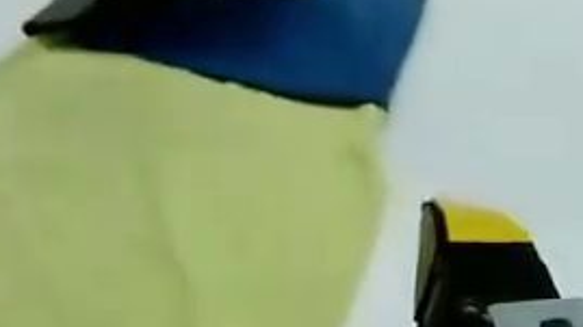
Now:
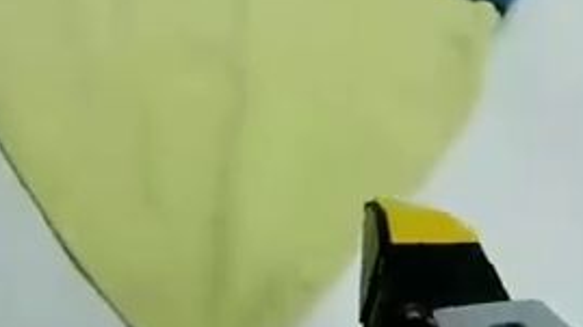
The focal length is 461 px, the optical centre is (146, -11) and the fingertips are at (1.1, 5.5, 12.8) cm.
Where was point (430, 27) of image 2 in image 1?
[321, 151]
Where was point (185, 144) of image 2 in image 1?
out of view
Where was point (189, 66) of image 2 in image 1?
[127, 266]
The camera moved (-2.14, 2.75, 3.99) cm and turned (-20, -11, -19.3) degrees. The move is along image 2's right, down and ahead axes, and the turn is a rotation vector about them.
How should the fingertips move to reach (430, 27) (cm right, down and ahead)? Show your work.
Same point in image 1: (321, 151)
Lens distortion: too large to triangulate
Estimated depth ≈ 20.6 cm
Right of the camera ≈ 14.7 cm
Down from the camera ≈ 2.0 cm
From the fingertips = (right, down, depth) - fingertips = (14.7, 2.0, 20.6) - (1.1, 5.5, 12.8) = (13.6, -3.5, 7.8) cm
Is that point where the fingertips would close? no
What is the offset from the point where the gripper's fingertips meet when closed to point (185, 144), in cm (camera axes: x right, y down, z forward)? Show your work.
Same point in image 1: out of view, so can't triangulate
Estimated depth ≈ 18.1 cm
Right of the camera ≈ 1.6 cm
Down from the camera ≈ 6.3 cm
From the fingertips = (right, down, depth) - fingertips = (1.6, 6.3, 18.1) - (1.1, 5.5, 12.8) = (0.5, 0.8, 5.3) cm
Is that point where the fingertips would close? no
